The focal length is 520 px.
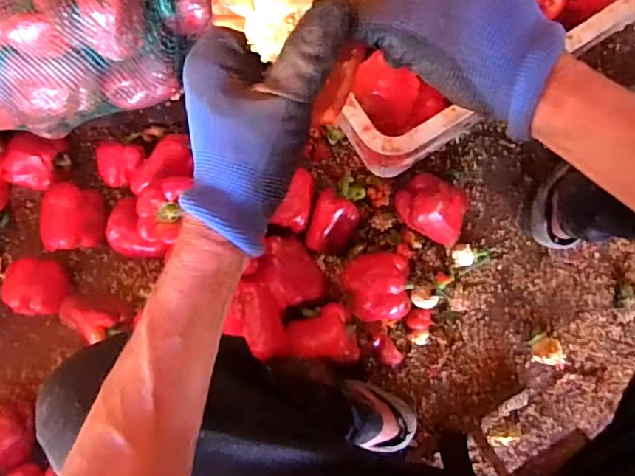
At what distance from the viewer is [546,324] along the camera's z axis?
761mm

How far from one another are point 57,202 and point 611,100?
806 mm

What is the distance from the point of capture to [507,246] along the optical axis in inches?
30.68

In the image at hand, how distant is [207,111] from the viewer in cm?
29.0

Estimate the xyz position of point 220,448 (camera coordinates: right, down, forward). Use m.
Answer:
(-0.069, 0.149, 0.378)

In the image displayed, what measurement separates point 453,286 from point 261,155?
55.4 cm

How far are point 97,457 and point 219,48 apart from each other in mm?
237

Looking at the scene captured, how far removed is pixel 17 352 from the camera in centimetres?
95.9

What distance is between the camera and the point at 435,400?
2.595ft

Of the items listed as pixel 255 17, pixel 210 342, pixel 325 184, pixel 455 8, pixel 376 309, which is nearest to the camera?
pixel 455 8

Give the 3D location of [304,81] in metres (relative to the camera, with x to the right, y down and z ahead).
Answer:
(-0.007, -0.081, 0.268)

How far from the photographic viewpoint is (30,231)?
0.945m

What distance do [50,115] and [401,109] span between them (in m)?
0.517

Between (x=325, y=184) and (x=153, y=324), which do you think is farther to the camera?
(x=325, y=184)

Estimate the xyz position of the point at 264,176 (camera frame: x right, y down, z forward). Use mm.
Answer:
(-29, -34, 287)

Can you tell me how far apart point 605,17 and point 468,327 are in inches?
18.97

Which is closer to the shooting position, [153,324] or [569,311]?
[153,324]

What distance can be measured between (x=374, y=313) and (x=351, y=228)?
132 mm

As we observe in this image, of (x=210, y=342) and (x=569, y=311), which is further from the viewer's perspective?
(x=569, y=311)

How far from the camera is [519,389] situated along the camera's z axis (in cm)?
76.3

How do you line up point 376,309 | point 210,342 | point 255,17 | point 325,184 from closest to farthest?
point 255,17 → point 210,342 → point 376,309 → point 325,184

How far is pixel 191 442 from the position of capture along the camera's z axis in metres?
0.331

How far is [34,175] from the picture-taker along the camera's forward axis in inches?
34.84
